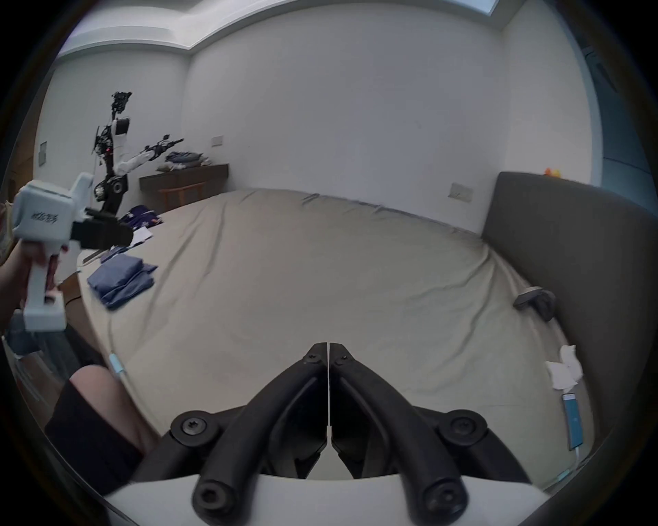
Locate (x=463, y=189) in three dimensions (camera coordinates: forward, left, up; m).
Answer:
(1.056, -0.912, 0.505)

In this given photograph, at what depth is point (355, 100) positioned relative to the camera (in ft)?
3.33

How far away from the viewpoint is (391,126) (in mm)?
1034

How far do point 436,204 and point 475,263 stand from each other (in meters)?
0.67

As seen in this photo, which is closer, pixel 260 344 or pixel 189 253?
pixel 260 344

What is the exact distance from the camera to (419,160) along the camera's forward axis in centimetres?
108.2

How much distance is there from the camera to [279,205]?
1056 millimetres

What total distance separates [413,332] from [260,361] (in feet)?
0.93

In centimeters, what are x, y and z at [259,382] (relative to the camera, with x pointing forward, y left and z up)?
(23.3, 9.9, -16.9)

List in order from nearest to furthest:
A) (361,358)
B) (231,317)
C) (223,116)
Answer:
1. (361,358)
2. (231,317)
3. (223,116)

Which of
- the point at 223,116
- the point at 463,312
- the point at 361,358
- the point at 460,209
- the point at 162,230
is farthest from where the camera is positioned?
the point at 223,116

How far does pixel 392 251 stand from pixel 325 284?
328 mm

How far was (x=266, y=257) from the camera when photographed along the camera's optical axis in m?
0.54

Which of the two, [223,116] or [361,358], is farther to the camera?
[223,116]

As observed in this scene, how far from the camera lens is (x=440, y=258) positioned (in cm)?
66.0

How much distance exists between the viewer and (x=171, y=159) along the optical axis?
119.5 cm

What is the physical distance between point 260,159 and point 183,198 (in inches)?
28.28

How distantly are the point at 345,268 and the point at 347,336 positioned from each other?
0.23 m

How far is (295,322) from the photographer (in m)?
0.34

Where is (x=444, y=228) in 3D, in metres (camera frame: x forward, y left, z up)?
(1.061, -0.719, 0.215)

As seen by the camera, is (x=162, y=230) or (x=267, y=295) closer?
(x=267, y=295)

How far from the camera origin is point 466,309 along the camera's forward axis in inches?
15.90

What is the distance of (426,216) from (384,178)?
0.40m
